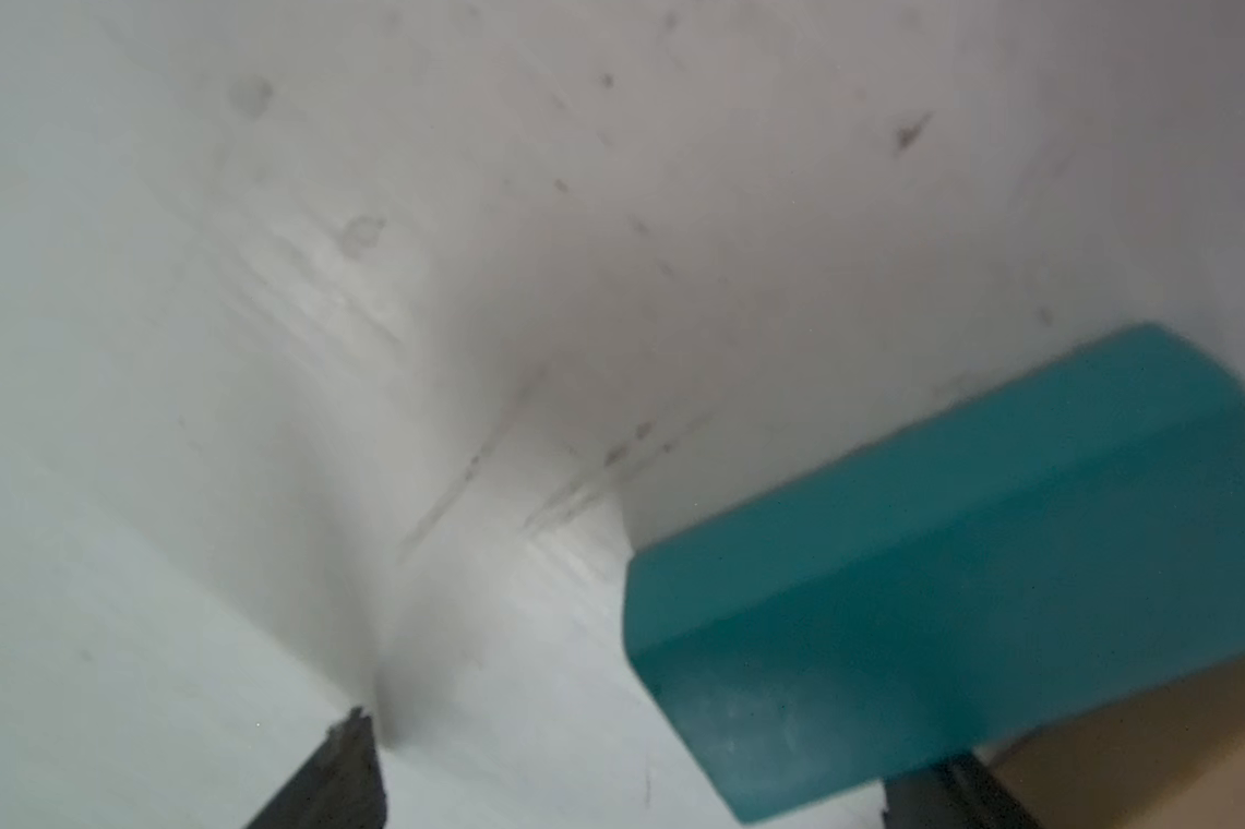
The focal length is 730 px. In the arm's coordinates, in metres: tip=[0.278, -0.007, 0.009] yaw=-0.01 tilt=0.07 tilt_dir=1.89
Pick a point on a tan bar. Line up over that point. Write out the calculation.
Tan bar: pixel (1195, 776)
Going straight down, the gripper lands at: (649, 748)
Gap right in the picture: about 0.055 m
Gap up in the picture: about 0.018 m (as if seen from straight overhead; perspective puts the point's pixel below the landing spot)
Picture right, in the arm's axes = (cos(yaw), sin(yaw)) = (cos(-0.01), sin(-0.01)) = (1.000, -0.010)
Picture up, in the arm's axes = (-sin(yaw), cos(yaw)) = (0.010, 1.000)
Move = gap right * picture right + gap up * picture up = 0.055 * (1.000, -0.010) + 0.018 * (0.010, 1.000) = (0.055, 0.017) m
New position = tip + move = (0.278, -0.007) + (0.055, 0.017) = (0.333, 0.010) m
Length of the move = sqrt(0.055^2 + 0.017^2) = 0.058 m
Already lined up (within 0.02 m)? 0.058 >= 0.02, so no
